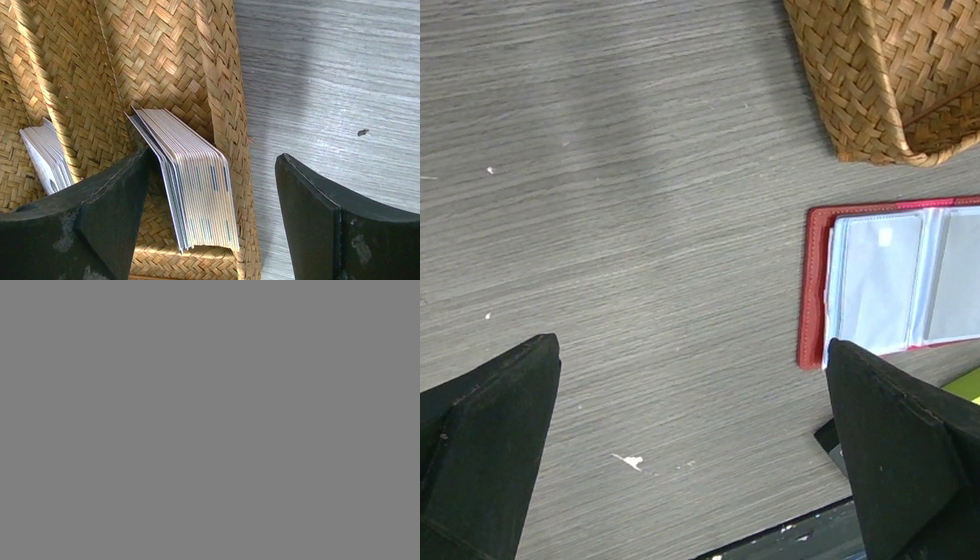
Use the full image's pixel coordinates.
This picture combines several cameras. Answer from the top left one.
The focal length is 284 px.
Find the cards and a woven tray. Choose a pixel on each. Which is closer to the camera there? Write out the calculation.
Cards: at (197, 189), depth ≈ 13.4 cm
Woven tray: at (156, 31), depth ≈ 16.9 cm
Comparison: 13.4 < 16.9
Closer to the camera: cards
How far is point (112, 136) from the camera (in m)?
0.18
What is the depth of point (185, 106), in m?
0.18
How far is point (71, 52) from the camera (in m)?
0.15
